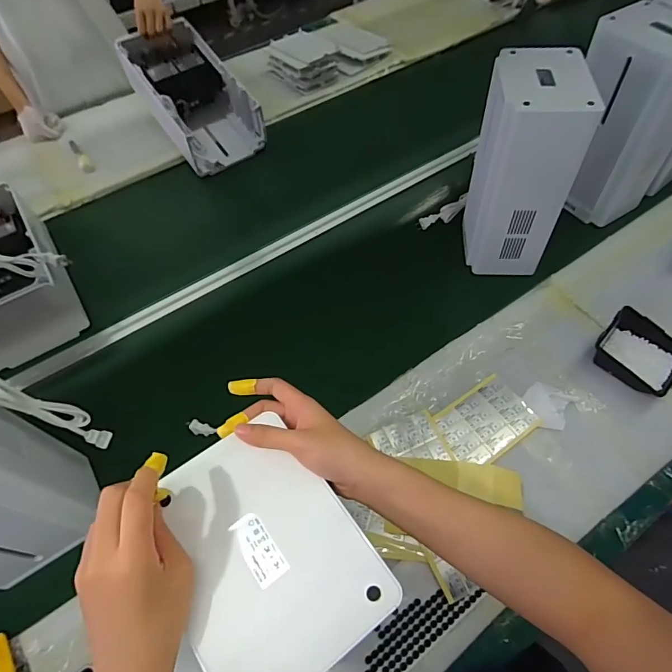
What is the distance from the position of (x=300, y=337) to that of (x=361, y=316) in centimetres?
14.3

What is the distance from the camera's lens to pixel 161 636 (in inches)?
11.37

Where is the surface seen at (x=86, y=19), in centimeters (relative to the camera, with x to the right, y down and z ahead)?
(-63.3, -80.2, 122.2)

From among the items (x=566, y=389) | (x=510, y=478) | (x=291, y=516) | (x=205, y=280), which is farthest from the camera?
(x=205, y=280)

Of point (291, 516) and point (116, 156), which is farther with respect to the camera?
point (116, 156)

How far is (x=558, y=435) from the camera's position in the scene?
0.722 m

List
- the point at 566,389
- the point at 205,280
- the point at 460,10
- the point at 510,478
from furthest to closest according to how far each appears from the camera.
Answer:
1. the point at 460,10
2. the point at 205,280
3. the point at 566,389
4. the point at 510,478

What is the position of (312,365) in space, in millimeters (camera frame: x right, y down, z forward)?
(-50, 69, 982)

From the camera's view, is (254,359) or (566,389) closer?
(566,389)

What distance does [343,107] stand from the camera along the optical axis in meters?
1.720

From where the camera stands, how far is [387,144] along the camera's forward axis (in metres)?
1.700

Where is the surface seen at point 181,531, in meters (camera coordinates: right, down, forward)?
(-0.122, 0.156, 0.351)

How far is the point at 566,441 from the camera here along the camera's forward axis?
0.720 metres

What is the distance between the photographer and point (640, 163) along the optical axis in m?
0.880

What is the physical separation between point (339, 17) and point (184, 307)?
1280 millimetres

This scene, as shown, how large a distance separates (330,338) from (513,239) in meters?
0.427

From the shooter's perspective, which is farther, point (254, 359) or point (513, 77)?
point (254, 359)

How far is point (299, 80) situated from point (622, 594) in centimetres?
138.3

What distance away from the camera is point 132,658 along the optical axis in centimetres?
27.4

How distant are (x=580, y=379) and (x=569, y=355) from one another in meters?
0.046

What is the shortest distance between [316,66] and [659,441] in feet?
4.127

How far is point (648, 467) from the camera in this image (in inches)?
26.89

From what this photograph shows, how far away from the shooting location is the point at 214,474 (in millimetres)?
374
